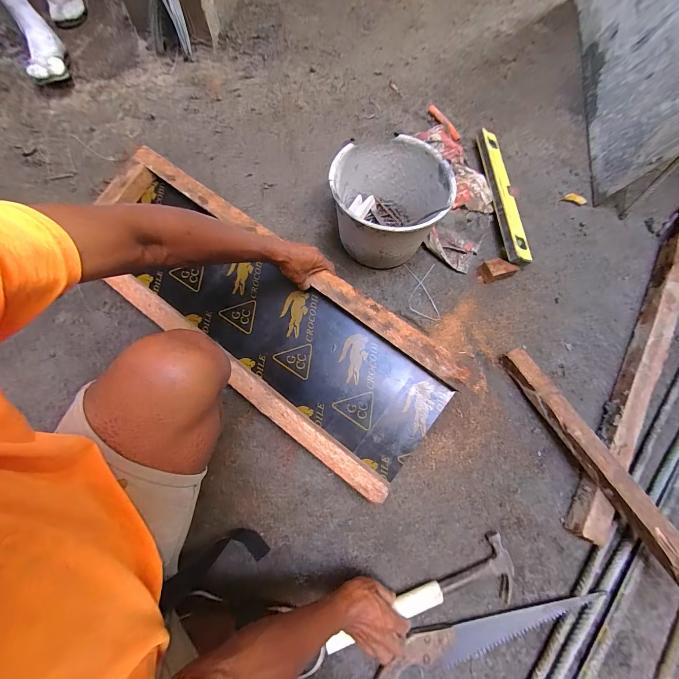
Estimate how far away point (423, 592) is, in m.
0.521
